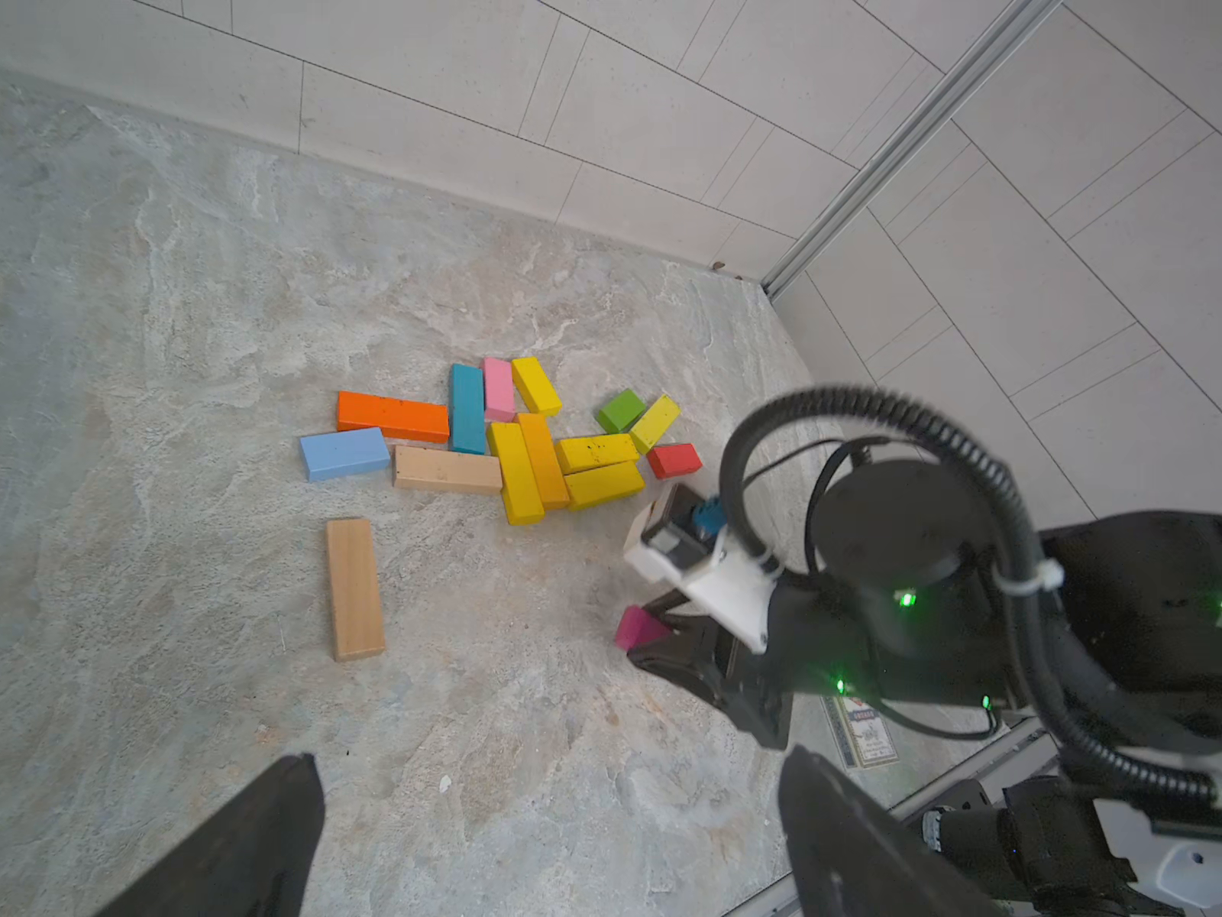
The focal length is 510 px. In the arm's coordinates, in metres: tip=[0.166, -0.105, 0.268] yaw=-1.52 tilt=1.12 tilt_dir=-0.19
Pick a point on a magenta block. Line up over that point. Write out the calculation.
Magenta block: at (638, 627)
Where the gripper would land: (349, 826)
Offset right in the image ~ 0.175 m
Offset up in the image ~ 0.119 m
Image right, in the arm's axes = (cos(yaw), sin(yaw)) = (cos(-1.52), sin(-1.52)) = (0.051, -0.999)
Image up, in the arm's axes = (-sin(yaw), cos(yaw)) = (0.999, 0.051)
Move = offset right * image right + offset up * image up = 0.175 * (0.051, -0.999) + 0.119 * (0.999, 0.051) = (0.128, -0.169) m
Goal = tip + move = (0.166, -0.105) + (0.128, -0.169) = (0.294, -0.274) m
Distance to move = sqrt(0.128**2 + (-0.169)**2) = 0.212 m
Lined up to begin with (within 0.02 m)? 0.212 >= 0.02, so no
